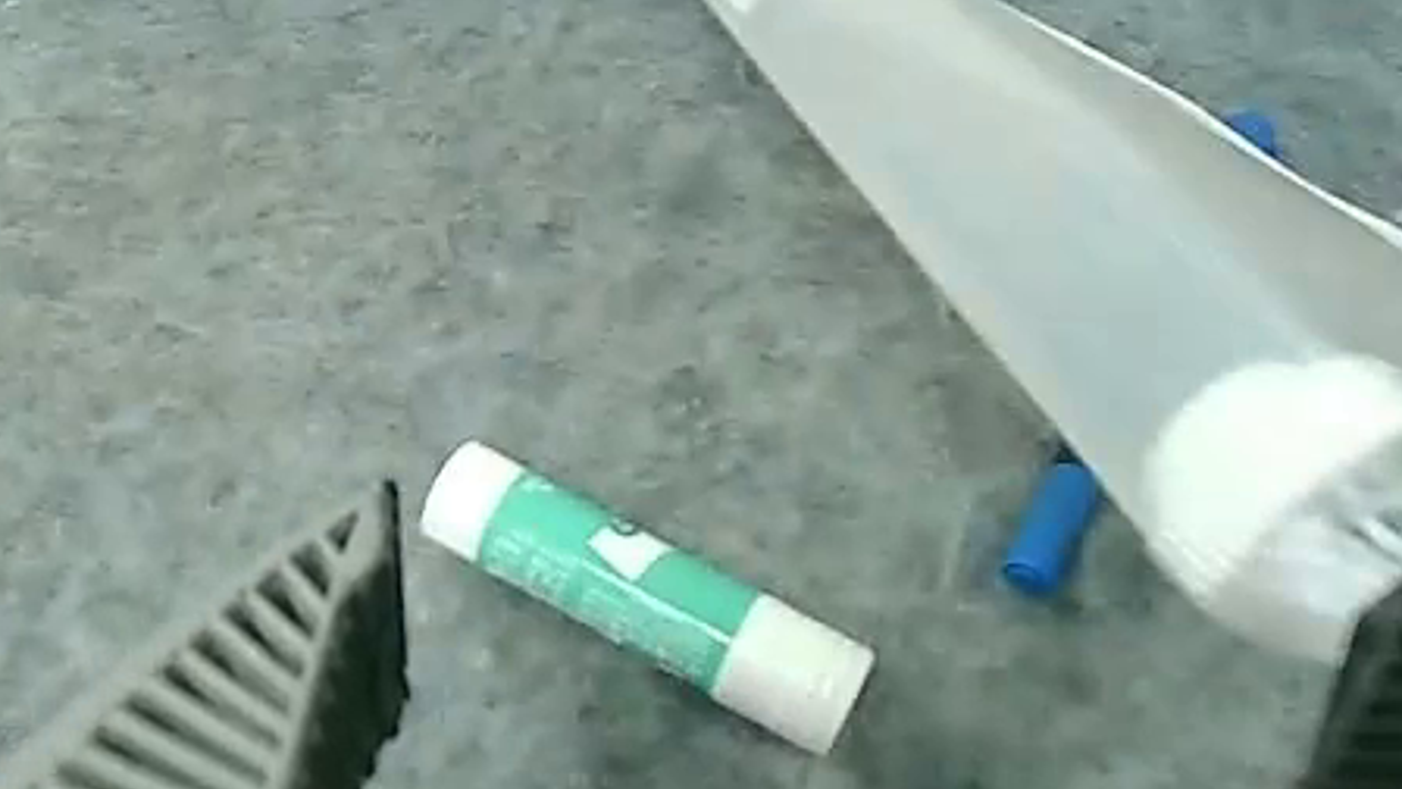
In the real world, the longest dimension of the glue stick is about 0.076 m.
The physical width of the glue stick comes out to 0.017 m.
The camera sees the glue stick at a depth of 0.221 m.
